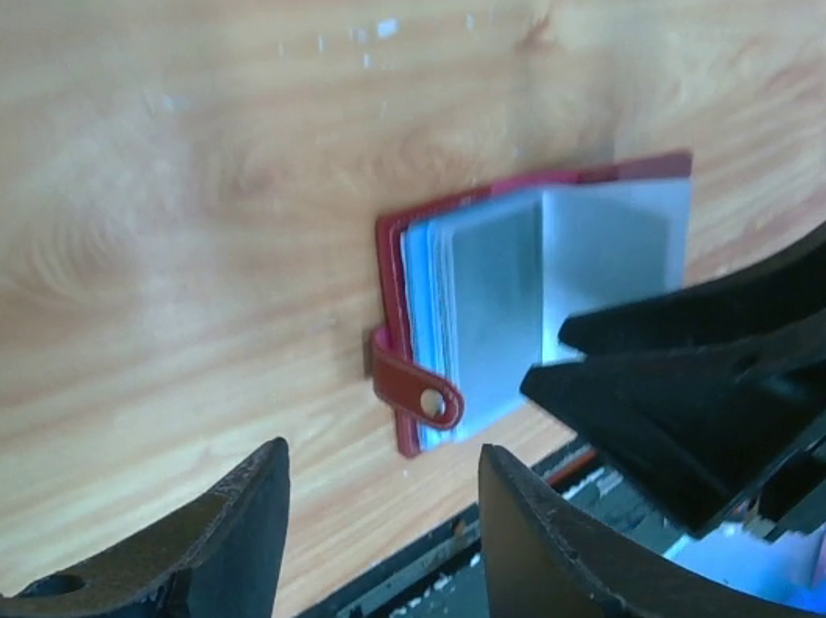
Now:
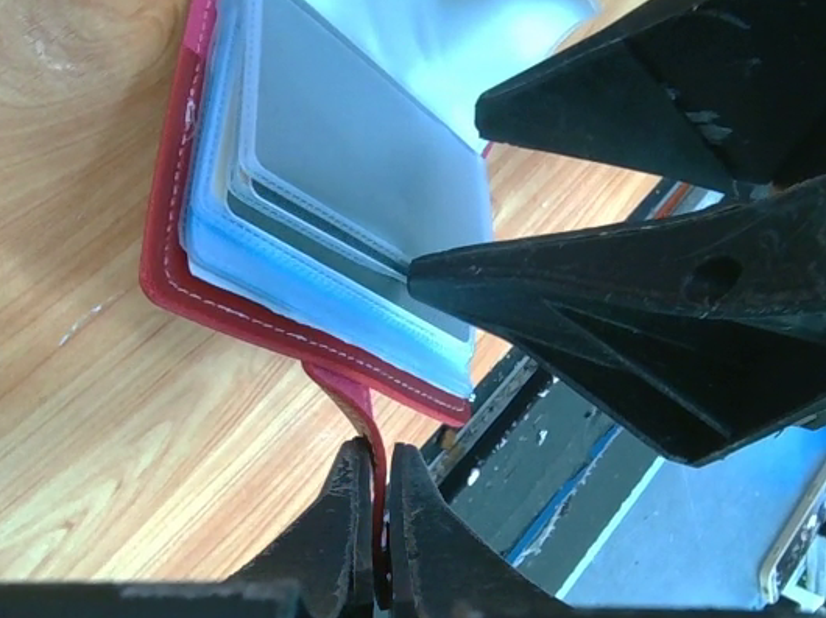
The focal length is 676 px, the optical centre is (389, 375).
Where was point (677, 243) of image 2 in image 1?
[704, 368]
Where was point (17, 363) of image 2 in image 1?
[283, 334]
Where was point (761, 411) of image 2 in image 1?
[728, 481]
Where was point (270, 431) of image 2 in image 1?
[378, 452]
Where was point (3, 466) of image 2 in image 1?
[244, 396]
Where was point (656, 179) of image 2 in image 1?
hidden
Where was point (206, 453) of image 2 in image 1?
[340, 448]
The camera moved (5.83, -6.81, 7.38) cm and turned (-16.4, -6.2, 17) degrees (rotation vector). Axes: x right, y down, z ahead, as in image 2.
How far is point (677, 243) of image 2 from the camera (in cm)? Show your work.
In image 1: (704, 368)
Lens distortion: small
With the camera's turn undone = (704, 368) rotated by (16.4, 6.2, -17) degrees = (774, 46)
Disparity in y = 46 - 243 = -197 px
Pixels from centre = 46 - 375 = -329 px
Depth = (focal length * move down - pixels from centre * move ahead) / disparity = (676 * (-6.81) - (-329) * 7.38) / (-197) = (-4603.56 - (-2428.02)) / (-197) = -2175.54 / (-197) = 11.0 cm
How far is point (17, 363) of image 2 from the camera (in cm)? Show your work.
In image 1: (283, 334)
Lens distortion: small
With the camera's turn undone = (283, 334) rotated by (16.4, 6.2, -17) degrees = (316, 160)
Disparity in x = 316 - 17 = 299 px
Pixels from centre = 316 - 389 = -73 px
Depth = (focal length * move right - pixels from centre * move ahead) / disparity = (676 * 5.83 - (-73) * 7.38) / 299 = (3941.08 - (-538.74)) / 299 = 4479.82 / 299 = 15.0 cm
